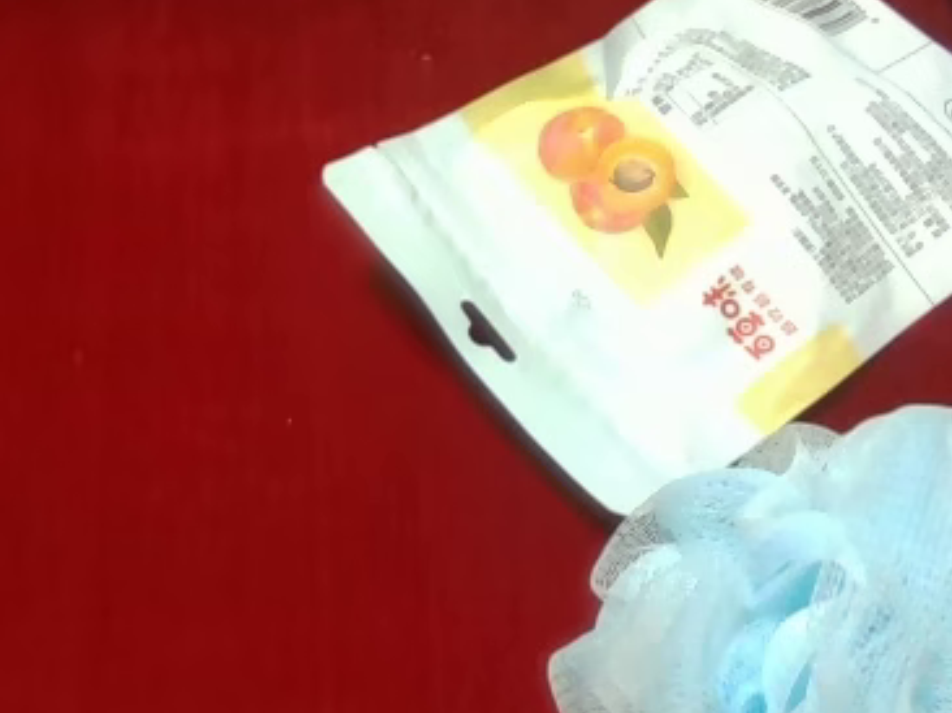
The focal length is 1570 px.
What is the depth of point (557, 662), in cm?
35.9
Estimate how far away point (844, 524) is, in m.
0.303
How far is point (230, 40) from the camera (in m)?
0.515
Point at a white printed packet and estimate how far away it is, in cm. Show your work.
Pixel: (677, 230)
Opposite edges: (596, 43), (845, 374)
Size in the image = √((845 − 596)² + (374 − 43)²) = 414 px
Actual size ≈ 12.7 cm
Distance from the camera = focal length × actual size ÷ size in the image = 1570 × 12.7 ÷ 414 = 48.2 cm
